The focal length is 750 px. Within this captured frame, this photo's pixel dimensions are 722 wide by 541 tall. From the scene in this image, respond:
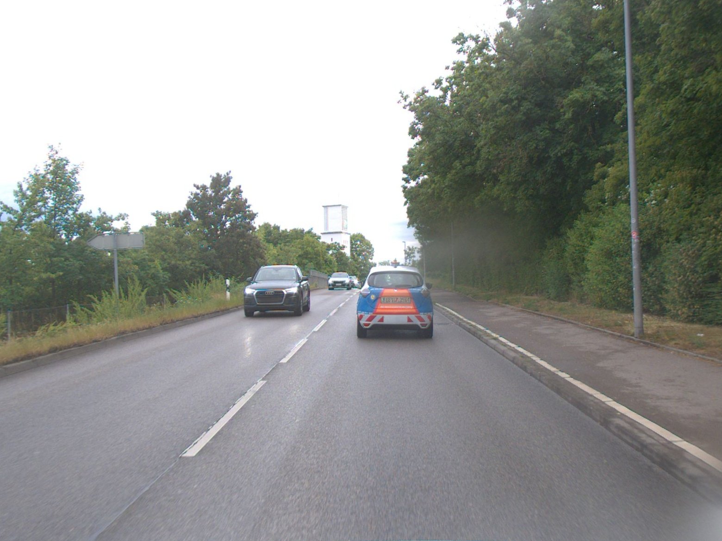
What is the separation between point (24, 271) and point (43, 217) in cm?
247

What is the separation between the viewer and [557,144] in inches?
961

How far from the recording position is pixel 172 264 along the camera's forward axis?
36.0 meters

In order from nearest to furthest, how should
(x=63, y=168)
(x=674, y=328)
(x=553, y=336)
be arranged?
(x=674, y=328), (x=553, y=336), (x=63, y=168)

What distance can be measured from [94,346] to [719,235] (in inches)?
486

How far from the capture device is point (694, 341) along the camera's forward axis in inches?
463

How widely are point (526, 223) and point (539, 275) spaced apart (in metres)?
7.64

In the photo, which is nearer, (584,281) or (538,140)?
(584,281)

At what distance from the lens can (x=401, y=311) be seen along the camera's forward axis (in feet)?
51.2

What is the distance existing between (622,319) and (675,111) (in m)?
4.30

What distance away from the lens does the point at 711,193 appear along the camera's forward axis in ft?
50.7

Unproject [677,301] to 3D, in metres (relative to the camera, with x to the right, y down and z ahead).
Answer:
(6.68, 0.63, 15.45)

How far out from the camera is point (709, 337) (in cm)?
1202

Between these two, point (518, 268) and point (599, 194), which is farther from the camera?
point (518, 268)

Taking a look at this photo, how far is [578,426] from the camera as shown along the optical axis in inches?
279

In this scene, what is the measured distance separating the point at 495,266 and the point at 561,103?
17.7 m

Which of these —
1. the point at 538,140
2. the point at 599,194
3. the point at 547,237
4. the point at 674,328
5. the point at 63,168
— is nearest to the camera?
the point at 674,328

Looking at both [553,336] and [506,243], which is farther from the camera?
[506,243]

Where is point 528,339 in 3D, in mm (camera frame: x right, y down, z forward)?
(3285, 1290, 14548)

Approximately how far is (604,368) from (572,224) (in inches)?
744

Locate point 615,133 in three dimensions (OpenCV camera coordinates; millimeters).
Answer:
(8869, -4533, 25578)

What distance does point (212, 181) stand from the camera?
39968 mm

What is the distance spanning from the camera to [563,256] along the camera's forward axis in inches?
1063
